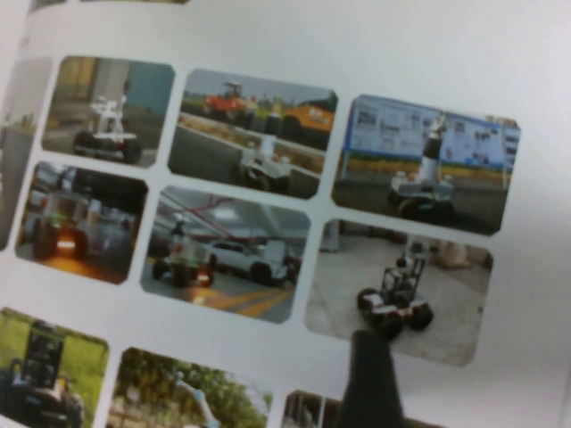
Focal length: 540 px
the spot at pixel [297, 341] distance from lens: 132 mm.
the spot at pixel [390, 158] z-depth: 133 mm.
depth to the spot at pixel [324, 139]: 135 mm.
